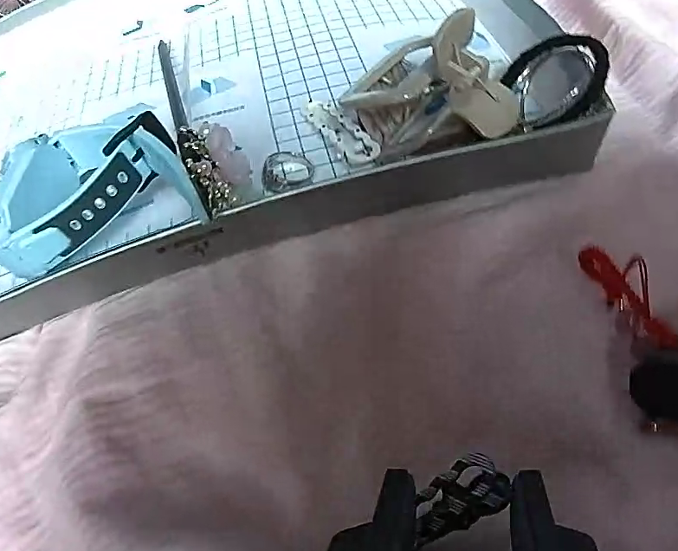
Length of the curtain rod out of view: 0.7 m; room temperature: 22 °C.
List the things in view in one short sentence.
A shallow grey box holding a light blue watch, a ring, hair clips and a black hair tie sits on pink fabric, with a red cord to the right and a black-and-white striped item between black gripper jaws.
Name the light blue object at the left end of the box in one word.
Watch
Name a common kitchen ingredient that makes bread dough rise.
Yeast
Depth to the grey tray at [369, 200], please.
About 18.0 centimeters
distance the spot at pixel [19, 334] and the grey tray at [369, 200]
About 14.1 centimeters
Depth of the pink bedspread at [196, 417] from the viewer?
About 15.2 centimeters
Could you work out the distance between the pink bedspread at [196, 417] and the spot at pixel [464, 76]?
About 14.3 centimeters
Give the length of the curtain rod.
0.7 m
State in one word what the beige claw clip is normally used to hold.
Hair
